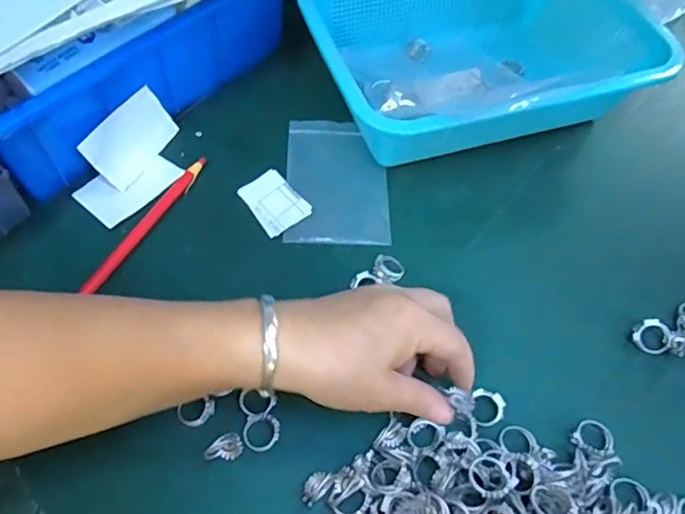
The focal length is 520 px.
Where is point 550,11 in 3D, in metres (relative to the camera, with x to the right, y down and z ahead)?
(0.191, -0.226, 0.488)

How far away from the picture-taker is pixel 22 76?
0.32m

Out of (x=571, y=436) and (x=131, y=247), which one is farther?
(x=131, y=247)

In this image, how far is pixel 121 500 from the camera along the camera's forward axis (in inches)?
11.16

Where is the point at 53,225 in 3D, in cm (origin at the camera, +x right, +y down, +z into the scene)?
(-21.4, -2.3, 37.0)

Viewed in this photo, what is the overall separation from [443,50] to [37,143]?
351mm

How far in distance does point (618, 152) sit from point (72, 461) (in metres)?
0.47

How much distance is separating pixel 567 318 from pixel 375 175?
0.576ft

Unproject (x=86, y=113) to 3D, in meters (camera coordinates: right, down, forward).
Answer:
(-0.183, -0.102, 0.358)

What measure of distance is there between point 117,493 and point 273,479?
8.8cm

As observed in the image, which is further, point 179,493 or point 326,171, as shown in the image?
point 326,171

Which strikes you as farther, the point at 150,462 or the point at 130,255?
the point at 130,255

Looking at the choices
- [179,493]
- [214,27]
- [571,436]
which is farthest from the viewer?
[214,27]

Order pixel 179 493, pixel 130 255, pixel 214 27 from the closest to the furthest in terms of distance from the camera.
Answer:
1. pixel 179 493
2. pixel 130 255
3. pixel 214 27

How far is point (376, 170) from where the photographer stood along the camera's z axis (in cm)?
41.9

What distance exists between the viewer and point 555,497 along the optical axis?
284 millimetres

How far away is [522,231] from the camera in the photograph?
1.335 feet

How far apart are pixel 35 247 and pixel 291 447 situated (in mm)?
232

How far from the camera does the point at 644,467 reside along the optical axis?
315mm

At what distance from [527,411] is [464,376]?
54mm

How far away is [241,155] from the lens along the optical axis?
418 mm

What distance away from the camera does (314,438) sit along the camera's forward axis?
1.005 ft

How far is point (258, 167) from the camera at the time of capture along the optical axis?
16.23 inches
